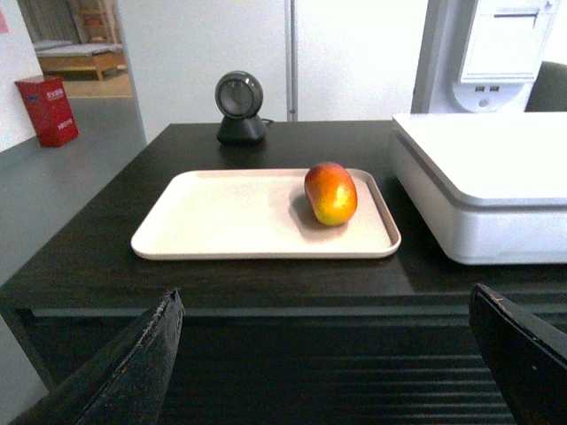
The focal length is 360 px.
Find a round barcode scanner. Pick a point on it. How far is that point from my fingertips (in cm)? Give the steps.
Where the fingertips would meet: pixel (323, 300), depth: about 10.0 cm
Round barcode scanner: pixel (239, 95), depth: about 69.4 cm
Forward = object depth - fingertip depth = 69.4 - 10.0 = 59.4 cm
Right of the fingertips: about -11.1 cm
Down from the fingertips: about -26.5 cm
Straight-line distance = sqrt(forward^2 + right^2 + down^2) = sqrt(59.4^2 + (-11.1)^2 + (-26.5)^2) = 66.0 cm
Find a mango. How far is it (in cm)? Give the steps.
Position in the image: (330, 186)
Edges: (309, 202), (353, 183)
Span in the image = sqrt((353 - 309)^2 + (202 - 183)^2) = 48 px
Physical span: about 5.8 cm
Depth = focal length * physical span / span in the image = 360 * 5.8 / 48 = 43.5 cm
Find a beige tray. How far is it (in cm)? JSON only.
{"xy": [223, 212], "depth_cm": 48.0}
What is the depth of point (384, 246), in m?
0.406
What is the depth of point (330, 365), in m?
0.377
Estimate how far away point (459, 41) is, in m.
0.564
